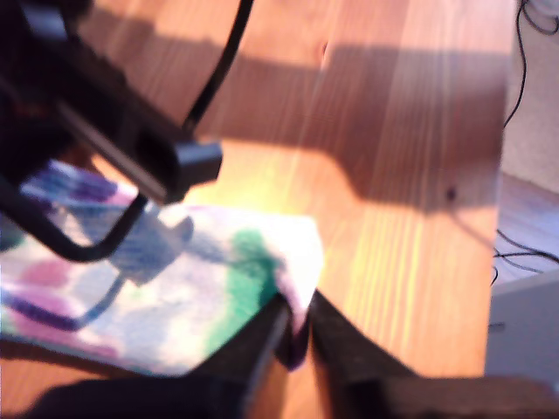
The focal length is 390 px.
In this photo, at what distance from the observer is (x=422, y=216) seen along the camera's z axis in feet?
0.759

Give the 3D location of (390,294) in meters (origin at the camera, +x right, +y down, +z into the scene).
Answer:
(0.055, 0.042, 0.212)

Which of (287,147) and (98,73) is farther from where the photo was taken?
(287,147)

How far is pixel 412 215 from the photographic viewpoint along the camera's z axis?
0.229 meters

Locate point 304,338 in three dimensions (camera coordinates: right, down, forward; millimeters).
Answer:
(5, 36, 119)

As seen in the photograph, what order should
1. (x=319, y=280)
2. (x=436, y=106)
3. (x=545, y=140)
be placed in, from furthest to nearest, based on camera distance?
(x=545, y=140)
(x=436, y=106)
(x=319, y=280)

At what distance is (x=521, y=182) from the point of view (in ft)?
4.299

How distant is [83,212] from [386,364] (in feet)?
0.451

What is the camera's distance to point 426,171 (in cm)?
24.1

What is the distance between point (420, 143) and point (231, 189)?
0.124 metres

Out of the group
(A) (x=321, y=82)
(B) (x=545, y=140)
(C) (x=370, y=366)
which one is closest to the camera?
(C) (x=370, y=366)

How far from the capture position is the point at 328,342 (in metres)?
0.094

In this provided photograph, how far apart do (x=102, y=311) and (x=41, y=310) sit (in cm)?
2.0

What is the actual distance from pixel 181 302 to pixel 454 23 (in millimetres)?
266

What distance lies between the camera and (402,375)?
3.05 inches

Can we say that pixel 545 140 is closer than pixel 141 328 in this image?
No

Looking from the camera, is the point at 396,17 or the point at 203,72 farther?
the point at 396,17

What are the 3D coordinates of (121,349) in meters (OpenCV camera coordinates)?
(-0.062, 0.049, 0.147)

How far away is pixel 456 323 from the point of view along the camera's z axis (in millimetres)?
219

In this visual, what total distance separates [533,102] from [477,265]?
1.497m

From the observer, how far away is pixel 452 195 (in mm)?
242

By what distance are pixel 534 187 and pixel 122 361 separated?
4.840 ft

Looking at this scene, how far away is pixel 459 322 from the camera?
22.0 cm
